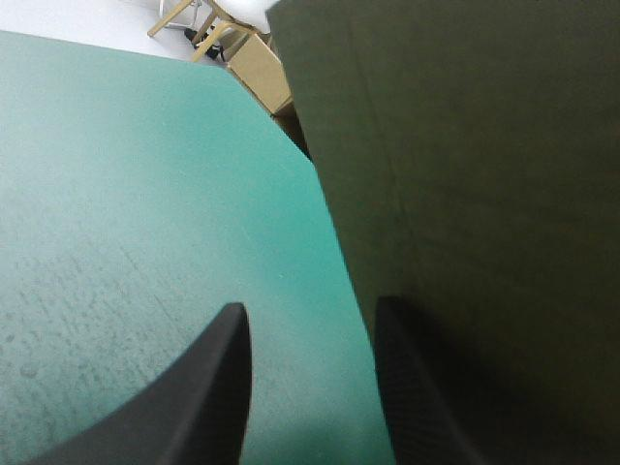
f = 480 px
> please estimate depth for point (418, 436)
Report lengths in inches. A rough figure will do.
3 inches.
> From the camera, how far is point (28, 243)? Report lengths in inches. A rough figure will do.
13 inches.
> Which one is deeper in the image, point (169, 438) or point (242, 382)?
Point (242, 382).
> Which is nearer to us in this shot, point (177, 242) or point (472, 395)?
Point (472, 395).
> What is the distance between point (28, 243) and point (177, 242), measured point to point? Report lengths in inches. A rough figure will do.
5 inches.
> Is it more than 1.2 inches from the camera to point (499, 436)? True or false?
True.
